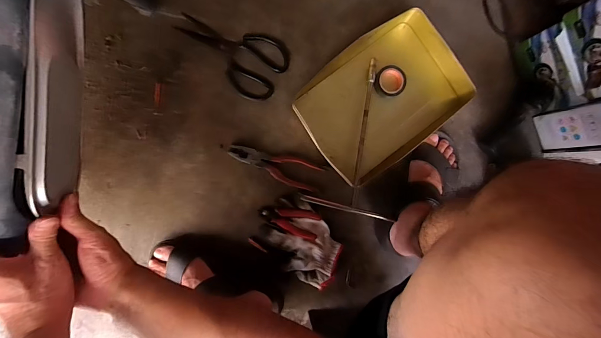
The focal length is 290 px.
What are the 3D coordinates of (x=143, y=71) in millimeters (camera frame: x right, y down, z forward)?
(-293, -184, 563)

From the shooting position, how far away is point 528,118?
1.904 feet

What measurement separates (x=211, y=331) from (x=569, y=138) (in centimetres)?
70.0

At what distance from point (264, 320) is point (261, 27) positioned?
1.722 feet

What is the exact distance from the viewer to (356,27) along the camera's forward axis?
568mm

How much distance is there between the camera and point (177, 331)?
1.003 ft

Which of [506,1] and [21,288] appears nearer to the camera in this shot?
[21,288]

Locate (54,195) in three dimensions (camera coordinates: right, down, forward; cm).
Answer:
(-25.4, 2.8, 31.2)

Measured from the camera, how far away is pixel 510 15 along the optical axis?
0.61 metres

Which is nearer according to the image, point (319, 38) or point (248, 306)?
point (248, 306)

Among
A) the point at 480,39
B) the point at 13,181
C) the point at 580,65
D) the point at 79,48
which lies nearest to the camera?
the point at 13,181

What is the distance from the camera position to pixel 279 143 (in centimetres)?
57.5

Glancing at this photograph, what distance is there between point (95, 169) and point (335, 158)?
17.89 inches

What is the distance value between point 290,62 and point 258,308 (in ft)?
1.47

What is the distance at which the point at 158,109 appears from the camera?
22.32 inches

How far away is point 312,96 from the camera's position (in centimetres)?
57.5

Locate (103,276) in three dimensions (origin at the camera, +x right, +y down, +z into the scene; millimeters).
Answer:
(-214, 117, 325)

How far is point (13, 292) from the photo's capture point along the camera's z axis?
284 millimetres

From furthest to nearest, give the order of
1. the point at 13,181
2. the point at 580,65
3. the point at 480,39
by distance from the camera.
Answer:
the point at 480,39, the point at 580,65, the point at 13,181

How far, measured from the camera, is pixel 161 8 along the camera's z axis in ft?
1.84

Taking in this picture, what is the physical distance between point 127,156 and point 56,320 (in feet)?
1.08

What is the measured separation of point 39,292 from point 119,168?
30.8cm

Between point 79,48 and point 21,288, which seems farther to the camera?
point 79,48
